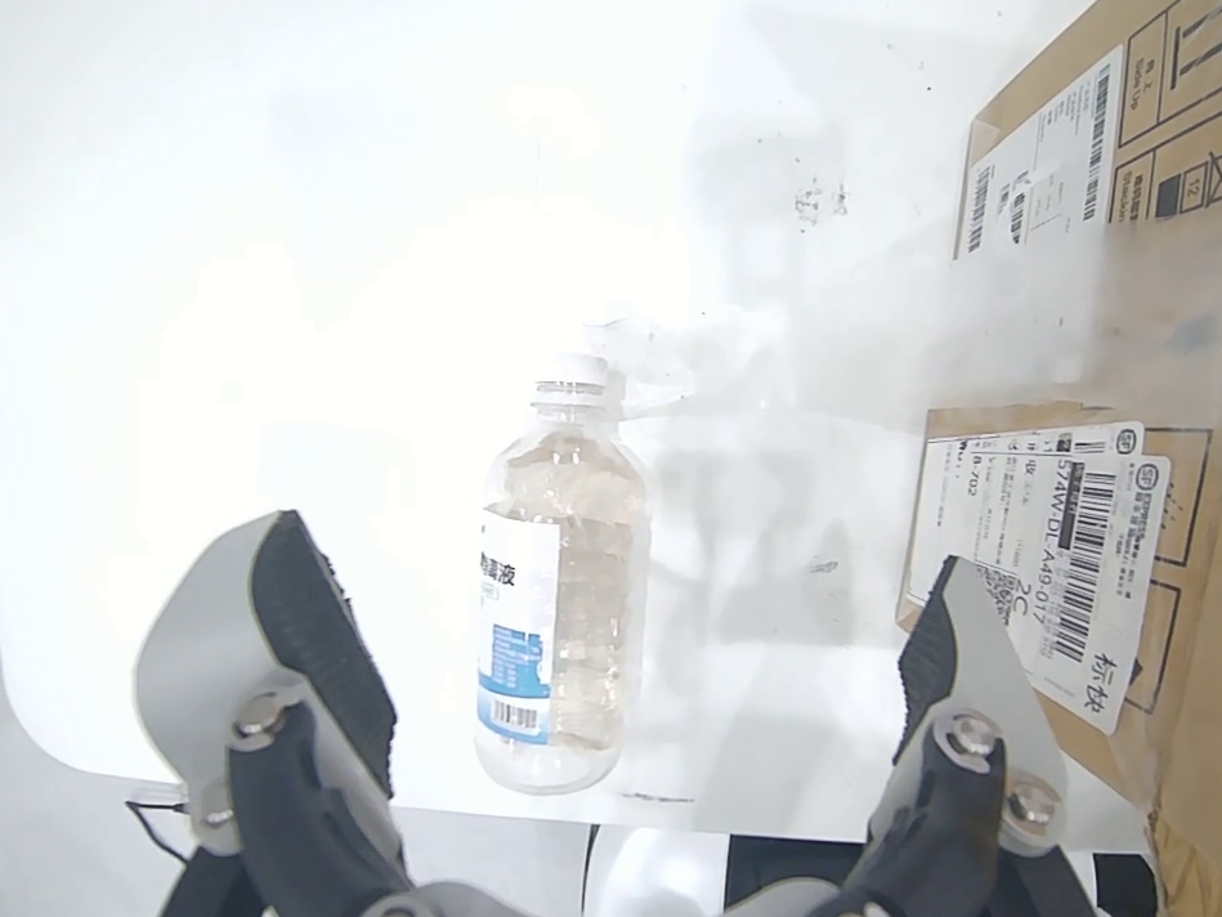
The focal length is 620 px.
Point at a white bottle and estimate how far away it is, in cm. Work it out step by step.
Location: (565, 519)
Edges: (557, 793), (569, 354)
Size in pixels = sqrt((569 - 557)**2 + (793 - 354)**2) = 439 px
Physical size ~ 18.2 cm
Distance from the camera = focal length * physical size / size in pixels = 620 * 18.2 / 439 = 25.7 cm
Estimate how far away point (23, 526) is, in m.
0.30
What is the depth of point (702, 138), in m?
0.27
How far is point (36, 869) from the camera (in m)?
1.01
